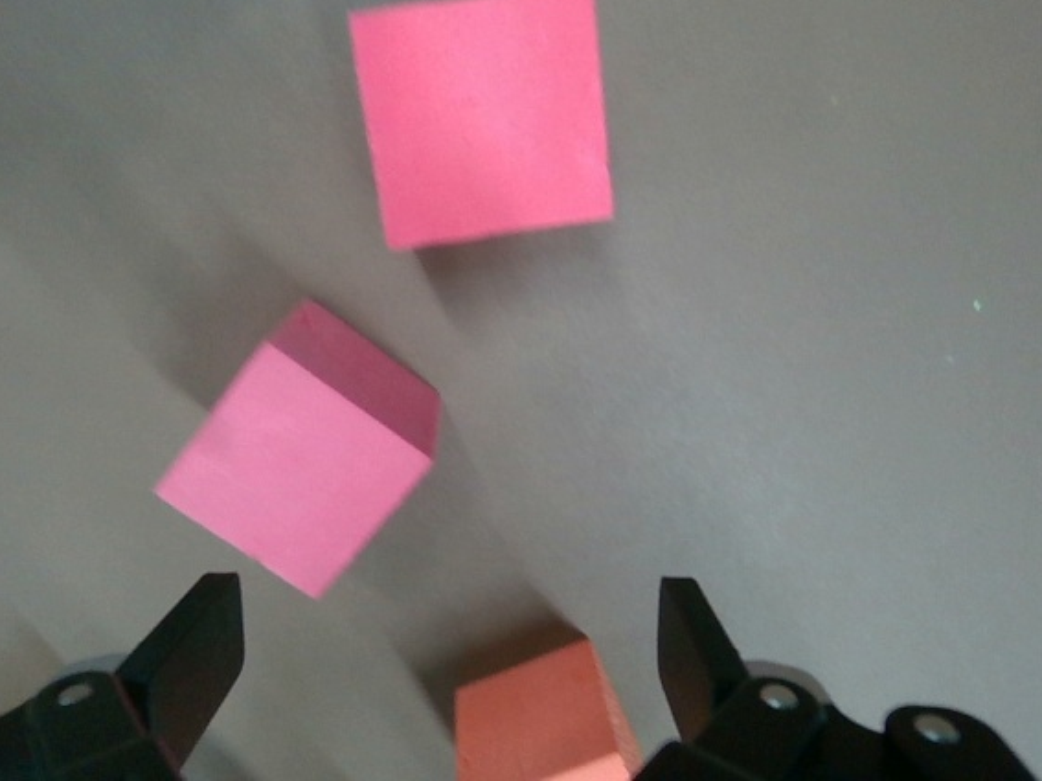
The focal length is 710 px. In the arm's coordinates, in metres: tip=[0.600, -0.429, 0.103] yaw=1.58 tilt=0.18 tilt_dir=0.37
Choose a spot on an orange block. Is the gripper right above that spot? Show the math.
Orange block: pixel (548, 721)
Going straight down, the gripper lands at: (448, 438)
Error right in the image ≈ 0.034 m
Error up in the image ≈ -0.103 m
Image right, in the arm's axes = (cos(yaw), sin(yaw)) = (cos(1.58), sin(1.58)) = (-0.009, 1.000)
Image up, in the arm's axes = (-sin(yaw), cos(yaw)) = (-1.000, -0.009)
Move = error right × image right + error up × image up = 0.034 × (-0.009, 1.000) + (-0.103) × (-1.000, -0.009) = (0.103, 0.035) m
Target = tip + move = (0.600, -0.429) + (0.103, 0.035) = (0.703, -0.394) m
Length of the move = √(0.103² + 0.035²) = 0.109 m
Lined up (within 0.02 m)? 0.109 ≥ 0.02, so no
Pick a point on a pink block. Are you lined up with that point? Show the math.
Pink block: pixel (315, 441)
Going straight down, the gripper lands at: (448, 438)
Error right in the image ≈ -0.038 m
Error up in the image ≈ 0.023 m
Image right, in the arm's axes = (cos(yaw), sin(yaw)) = (cos(1.58), sin(1.58)) = (-0.009, 1.000)
Image up, in the arm's axes = (-sin(yaw), cos(yaw)) = (-1.000, -0.009)
Move = error right × image right + error up × image up = -0.038 × (-0.009, 1.000) + 0.023 × (-1.000, -0.009) = (-0.023, -0.038) m
Target = tip + move = (0.600, -0.429) + (-0.023, -0.038) = (0.577, -0.467) m
Length of the move = √((-0.023)² + (-0.038)²) = 0.044 m
Lined up (within 0.02 m)? 0.044 ≥ 0.02, so no
